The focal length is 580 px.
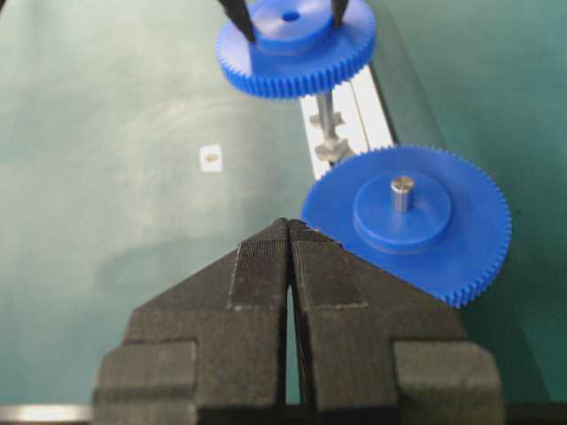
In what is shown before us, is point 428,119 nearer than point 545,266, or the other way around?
point 545,266

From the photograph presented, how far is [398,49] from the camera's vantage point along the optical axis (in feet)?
1.716

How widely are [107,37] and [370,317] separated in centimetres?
60.9

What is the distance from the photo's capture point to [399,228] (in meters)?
0.325

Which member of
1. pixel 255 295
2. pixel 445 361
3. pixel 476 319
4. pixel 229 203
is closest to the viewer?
pixel 445 361

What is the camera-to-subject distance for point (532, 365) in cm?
32.2

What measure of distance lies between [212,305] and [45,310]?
343mm

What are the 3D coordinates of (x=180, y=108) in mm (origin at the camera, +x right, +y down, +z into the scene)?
(-90, -102, 522)

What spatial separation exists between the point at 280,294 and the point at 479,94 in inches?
16.20

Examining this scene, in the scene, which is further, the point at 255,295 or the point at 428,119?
the point at 428,119

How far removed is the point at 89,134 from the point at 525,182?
36.7cm

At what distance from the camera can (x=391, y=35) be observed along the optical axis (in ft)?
1.764

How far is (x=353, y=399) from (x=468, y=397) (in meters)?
0.015

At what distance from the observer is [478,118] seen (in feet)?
1.480

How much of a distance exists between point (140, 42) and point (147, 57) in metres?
0.033

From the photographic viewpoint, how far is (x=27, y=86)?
0.589 meters

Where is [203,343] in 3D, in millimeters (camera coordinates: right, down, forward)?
(-11, 18, 84)

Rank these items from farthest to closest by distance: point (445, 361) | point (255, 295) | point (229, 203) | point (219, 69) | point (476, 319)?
1. point (219, 69)
2. point (229, 203)
3. point (476, 319)
4. point (255, 295)
5. point (445, 361)

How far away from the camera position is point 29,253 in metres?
0.438

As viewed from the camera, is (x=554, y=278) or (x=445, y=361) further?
(x=554, y=278)

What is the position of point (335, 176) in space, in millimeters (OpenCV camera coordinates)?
(36, -29, 376)

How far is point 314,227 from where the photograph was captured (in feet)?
1.149

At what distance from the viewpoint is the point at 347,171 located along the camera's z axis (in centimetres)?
37.6
